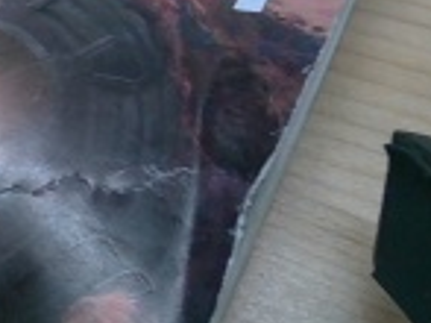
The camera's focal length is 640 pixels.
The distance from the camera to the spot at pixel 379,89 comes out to 139 mm.
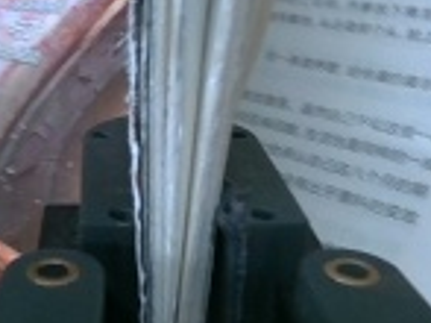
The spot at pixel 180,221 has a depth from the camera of 82 mm.
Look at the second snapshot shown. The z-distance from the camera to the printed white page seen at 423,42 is 149 mm.
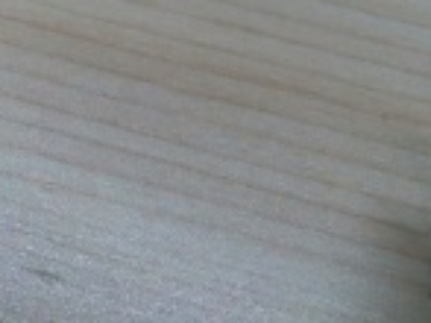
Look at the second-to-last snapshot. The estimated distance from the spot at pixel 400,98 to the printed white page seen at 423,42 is 14 mm.
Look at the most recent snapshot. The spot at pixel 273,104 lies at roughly 124 mm from the camera.
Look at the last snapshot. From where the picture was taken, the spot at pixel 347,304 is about 111 mm away.
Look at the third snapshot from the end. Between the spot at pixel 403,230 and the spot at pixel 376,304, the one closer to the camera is the spot at pixel 403,230.
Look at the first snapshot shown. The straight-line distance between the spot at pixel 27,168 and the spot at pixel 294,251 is 53 mm.
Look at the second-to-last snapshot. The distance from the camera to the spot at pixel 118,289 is 80 mm.
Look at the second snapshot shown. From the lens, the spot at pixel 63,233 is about 88 mm away.
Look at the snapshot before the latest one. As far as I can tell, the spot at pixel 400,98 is 146 mm from the camera.
